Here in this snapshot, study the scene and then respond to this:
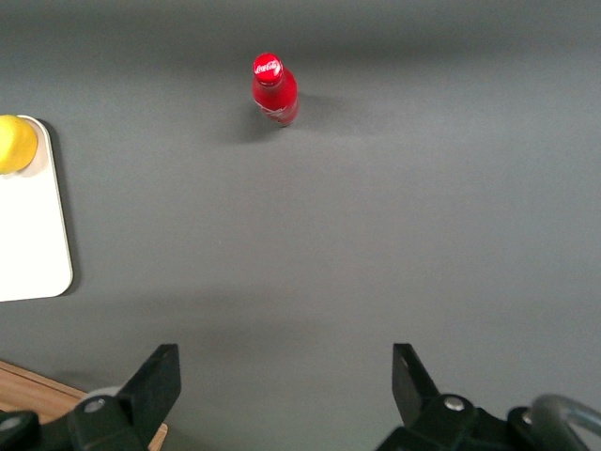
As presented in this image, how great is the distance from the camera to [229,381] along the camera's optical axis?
55.6 cm

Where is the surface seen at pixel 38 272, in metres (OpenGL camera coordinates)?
(-0.397, -0.068, -0.533)

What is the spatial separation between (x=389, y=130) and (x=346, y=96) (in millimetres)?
77

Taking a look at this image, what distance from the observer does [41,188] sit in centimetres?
52.0

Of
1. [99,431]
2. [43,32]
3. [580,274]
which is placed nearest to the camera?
[99,431]

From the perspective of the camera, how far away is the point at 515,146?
1.717ft

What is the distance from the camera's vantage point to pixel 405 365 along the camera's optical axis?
0.118 metres

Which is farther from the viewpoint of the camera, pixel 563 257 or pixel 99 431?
pixel 563 257

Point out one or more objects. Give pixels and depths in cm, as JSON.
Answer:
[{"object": "coke bottle", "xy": [274, 89], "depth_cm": 36.6}, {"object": "cream-beige tray", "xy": [33, 244], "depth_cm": 52.9}]

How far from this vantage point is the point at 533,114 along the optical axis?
0.519 m

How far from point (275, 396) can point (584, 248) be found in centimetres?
52.2

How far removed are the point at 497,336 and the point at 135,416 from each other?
0.577m

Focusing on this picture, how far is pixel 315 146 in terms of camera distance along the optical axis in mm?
520

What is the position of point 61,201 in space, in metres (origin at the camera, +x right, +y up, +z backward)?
(-0.355, 0.036, -0.524)

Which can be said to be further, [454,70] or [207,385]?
[207,385]

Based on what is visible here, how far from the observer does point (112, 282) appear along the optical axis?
21.16 inches

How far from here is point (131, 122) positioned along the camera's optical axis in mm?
514

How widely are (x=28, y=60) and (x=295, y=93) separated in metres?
0.396
